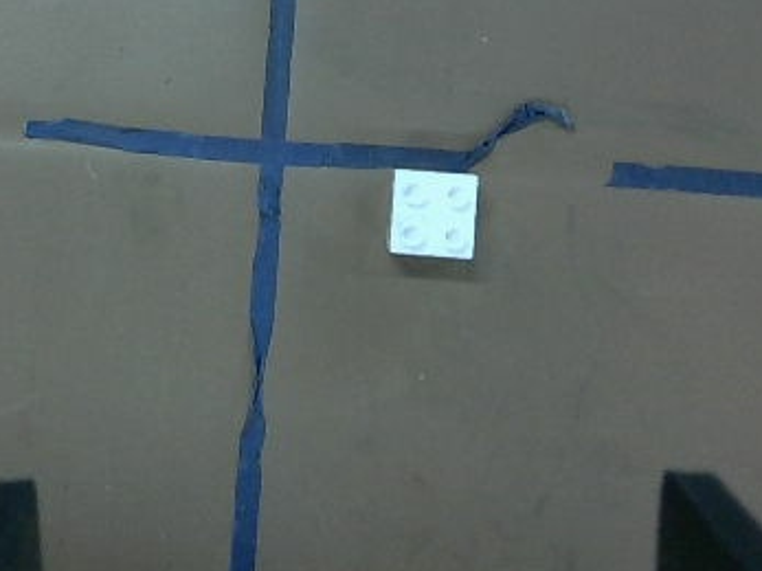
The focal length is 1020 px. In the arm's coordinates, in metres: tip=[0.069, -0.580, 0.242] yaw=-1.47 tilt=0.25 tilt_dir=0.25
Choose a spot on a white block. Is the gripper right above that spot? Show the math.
White block: at (431, 200)
Going straight down, the gripper lands at: (326, 361)
Gap right in the image ≈ 0.041 m
Gap up in the image ≈ 0.061 m
Image right, in the arm's axes = (cos(yaw), sin(yaw)) = (cos(-1.47), sin(-1.47)) = (0.101, -0.995)
Image up, in the arm's axes = (-sin(yaw), cos(yaw)) = (0.995, 0.101)
Move = gap right × image right + gap up × image up = 0.041 × (0.101, -0.995) + 0.061 × (0.995, 0.101) = (0.065, -0.035) m
Goal = tip + move = (0.069, -0.580) + (0.065, -0.035) = (0.134, -0.615) m
Length of the move = √(0.065² + (-0.035)²) = 0.074 m
Lined up (within 0.02 m)? 0.074 ≥ 0.02, so no
